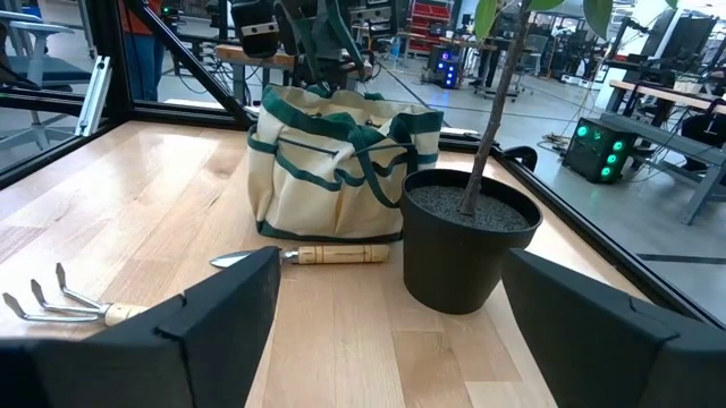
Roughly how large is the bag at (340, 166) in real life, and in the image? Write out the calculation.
Physical size ≈ 15.8 cm
Opposite edges: (249, 159), (410, 172)
Size in pixels = √((410 − 249)² + (172 − 159)²) = 162 px
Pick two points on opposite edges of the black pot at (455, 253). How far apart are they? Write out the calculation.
Physical size ≈ 9.4 cm
Opposite edges: (403, 237), (521, 248)
Size in pixels = √((521 − 403)² + (248 − 237)²) = 119 px
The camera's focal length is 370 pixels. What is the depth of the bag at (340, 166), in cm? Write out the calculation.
Distance = focal length × physical size ÷ size in pixels = 370 × 15.8 ÷ 162 = 36.1 cm
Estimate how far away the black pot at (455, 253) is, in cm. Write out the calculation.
Distance = focal length × physical size ÷ size in pixels = 370 × 9.4 ÷ 119 = 29.2 cm
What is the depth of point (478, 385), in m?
0.260
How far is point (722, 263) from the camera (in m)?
2.107
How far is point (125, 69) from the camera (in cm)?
62.3
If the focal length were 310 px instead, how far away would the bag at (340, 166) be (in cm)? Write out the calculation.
Distance = focal length × physical size ÷ size in pixels = 310 × 15.8 ÷ 162 = 30.2 cm
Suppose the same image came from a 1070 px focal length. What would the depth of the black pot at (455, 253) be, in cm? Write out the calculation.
Distance = focal length × physical size ÷ size in pixels = 1070 × 9.4 ÷ 119 = 84.5 cm
